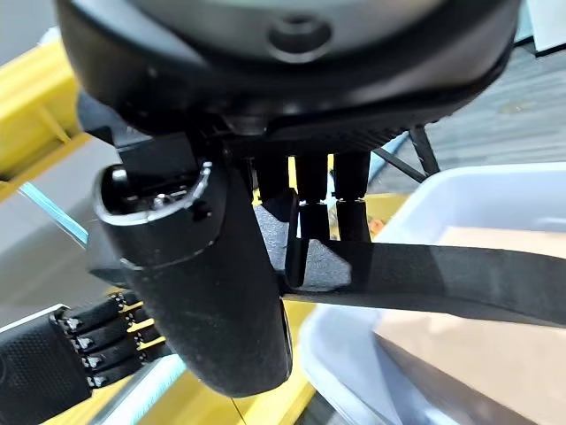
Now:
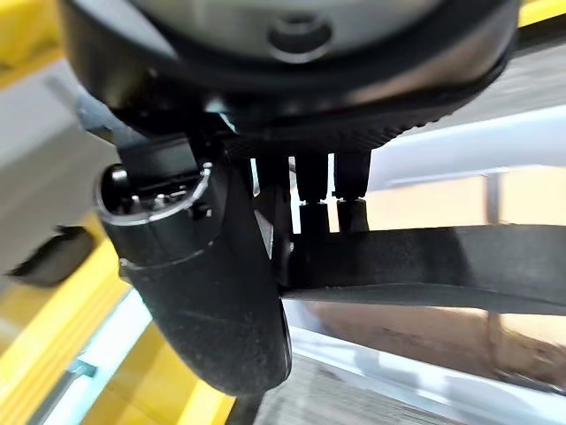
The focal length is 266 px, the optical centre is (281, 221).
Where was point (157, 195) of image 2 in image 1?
on the gripper
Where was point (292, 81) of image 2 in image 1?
on the gripper
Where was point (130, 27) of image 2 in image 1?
on the gripper
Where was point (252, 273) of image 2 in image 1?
on the gripper
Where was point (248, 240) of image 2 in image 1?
on the gripper
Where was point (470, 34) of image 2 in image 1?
on the gripper
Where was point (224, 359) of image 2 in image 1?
on the gripper
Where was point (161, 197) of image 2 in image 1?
on the gripper
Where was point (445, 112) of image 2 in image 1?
on the gripper
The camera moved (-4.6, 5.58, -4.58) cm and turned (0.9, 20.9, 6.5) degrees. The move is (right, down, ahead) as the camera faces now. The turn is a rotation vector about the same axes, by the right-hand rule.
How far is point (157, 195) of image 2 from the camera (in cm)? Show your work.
Match in image 1: it moves with the camera, so can't triangulate
Depth by eye ≈ 6.0 cm
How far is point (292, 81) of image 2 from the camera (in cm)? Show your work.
Match in image 1: it moves with the camera, so can't triangulate
Depth by eye ≈ 4.8 cm
